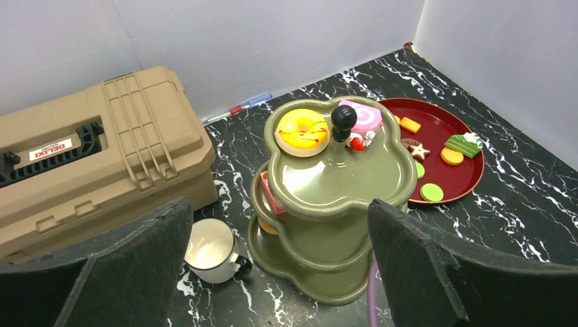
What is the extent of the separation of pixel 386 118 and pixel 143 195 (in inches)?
14.57

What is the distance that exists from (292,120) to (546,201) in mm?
607

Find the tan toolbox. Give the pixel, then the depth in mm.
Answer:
[102, 157], 413 mm

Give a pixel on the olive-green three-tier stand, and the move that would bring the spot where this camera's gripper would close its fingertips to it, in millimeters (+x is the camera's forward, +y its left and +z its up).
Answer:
(341, 174), offset (214, -73, 8)

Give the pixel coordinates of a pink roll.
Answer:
(362, 119)

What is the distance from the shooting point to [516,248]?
1.817 feet

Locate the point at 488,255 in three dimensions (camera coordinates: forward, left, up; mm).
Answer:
(75, -53, -23)

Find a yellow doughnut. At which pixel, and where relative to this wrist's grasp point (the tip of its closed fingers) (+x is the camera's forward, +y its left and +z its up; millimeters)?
[302, 131], offset (219, -26, 61)

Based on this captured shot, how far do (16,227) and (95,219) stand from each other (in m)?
0.092

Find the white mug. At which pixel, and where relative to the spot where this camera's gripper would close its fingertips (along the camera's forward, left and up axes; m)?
[210, 248], offset (0.312, 0.113, -0.112)

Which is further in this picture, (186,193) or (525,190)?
(525,190)

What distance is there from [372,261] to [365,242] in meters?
0.136

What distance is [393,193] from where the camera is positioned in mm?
341

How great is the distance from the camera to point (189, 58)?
24.96 inches

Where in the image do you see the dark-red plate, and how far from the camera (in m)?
(439, 132), 0.717 m

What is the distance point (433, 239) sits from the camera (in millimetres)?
89

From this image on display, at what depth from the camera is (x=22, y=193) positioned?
382 millimetres

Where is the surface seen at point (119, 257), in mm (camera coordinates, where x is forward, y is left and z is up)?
(84, 47, -26)

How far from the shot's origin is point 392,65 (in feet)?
2.865

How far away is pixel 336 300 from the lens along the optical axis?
0.495 m

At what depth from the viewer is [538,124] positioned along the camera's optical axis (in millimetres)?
705

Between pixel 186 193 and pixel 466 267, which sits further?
pixel 186 193

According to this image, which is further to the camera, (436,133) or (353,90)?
(353,90)
